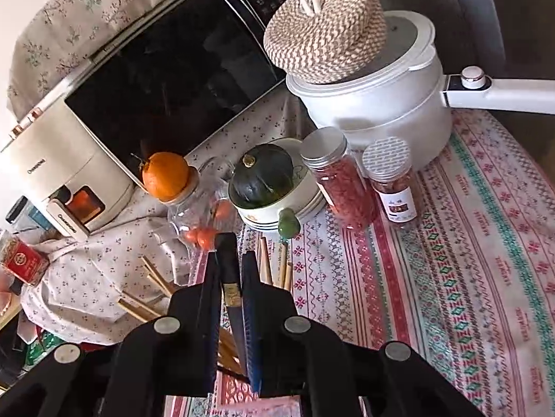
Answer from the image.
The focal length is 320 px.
farther target (the green squash at column 263, row 175, the woven lid at column 327, row 30) = the green squash
the green squash at column 263, row 175–the woven lid at column 327, row 30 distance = 24.4 centimetres
width of the green squash at column 263, row 175 = 10.6 centimetres
